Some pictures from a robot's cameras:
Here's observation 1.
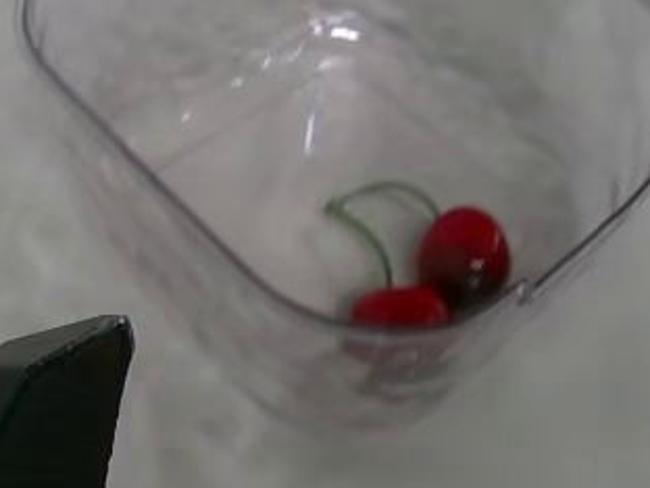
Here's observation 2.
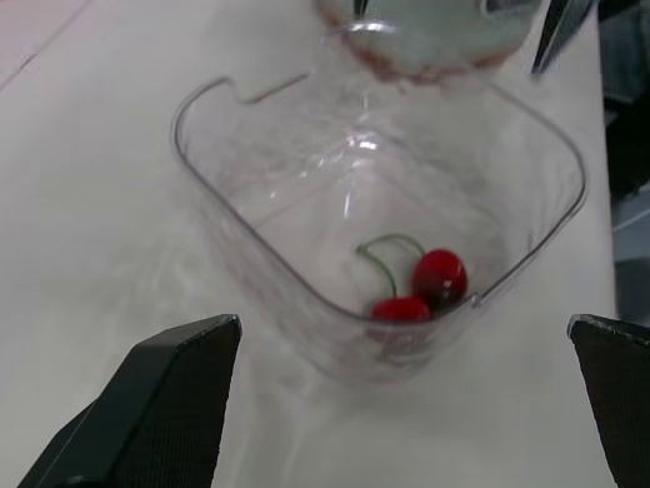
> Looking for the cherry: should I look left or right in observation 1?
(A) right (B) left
A
